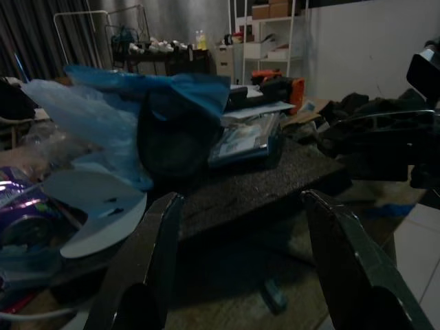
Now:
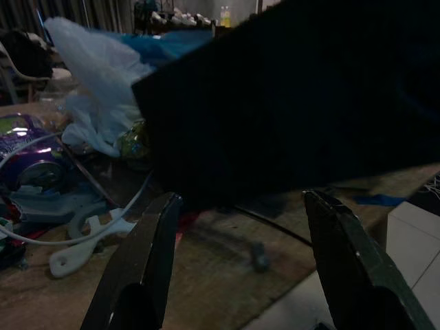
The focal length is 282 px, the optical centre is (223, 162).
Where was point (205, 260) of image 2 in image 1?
[217, 307]
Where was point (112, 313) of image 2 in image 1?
on the gripper
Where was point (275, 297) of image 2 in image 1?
out of view
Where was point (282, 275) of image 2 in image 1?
[303, 313]
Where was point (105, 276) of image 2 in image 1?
on the gripper
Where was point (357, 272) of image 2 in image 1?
on the gripper
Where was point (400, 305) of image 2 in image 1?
on the gripper
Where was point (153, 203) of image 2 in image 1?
on the gripper
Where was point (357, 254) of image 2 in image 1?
on the gripper
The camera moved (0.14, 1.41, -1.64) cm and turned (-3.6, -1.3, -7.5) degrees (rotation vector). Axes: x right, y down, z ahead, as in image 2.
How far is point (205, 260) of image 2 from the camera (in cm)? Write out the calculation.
Match in image 1: (217, 307)
Lens distortion: small
Without the rotation = (217, 307) rotated by (3.6, 1.3, 7.5) degrees = (206, 284)
Disparity in y = 284 − 260 = 24 px
Pixels from centre = 284 − 162 = 122 px
Depth = (focal length × move down − pixels from centre × move ahead) / disparity = (282 × 1.41 − 122 × (-1.64)) / 24 = (397.62 − (-200.08)) / 24 = 597.7 / 24 = 24.9 cm
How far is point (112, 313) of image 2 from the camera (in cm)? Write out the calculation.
Match in image 1: it moves with the camera, so can't triangulate
Depth ≈ 6.0 cm
